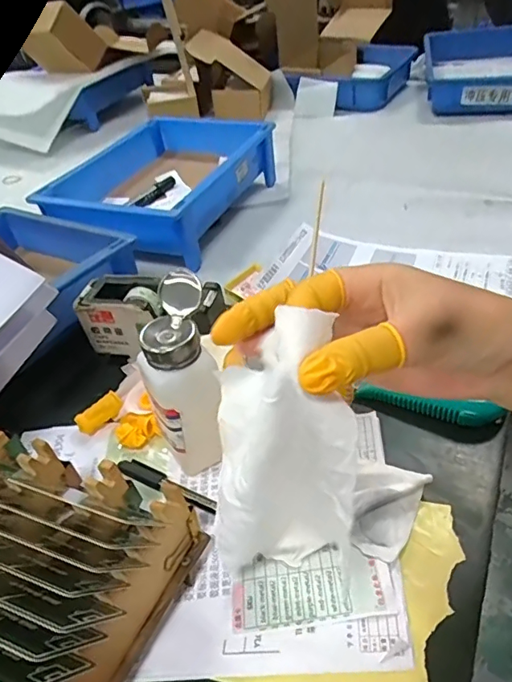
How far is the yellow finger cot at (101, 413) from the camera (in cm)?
46.0
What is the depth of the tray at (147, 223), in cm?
71.6
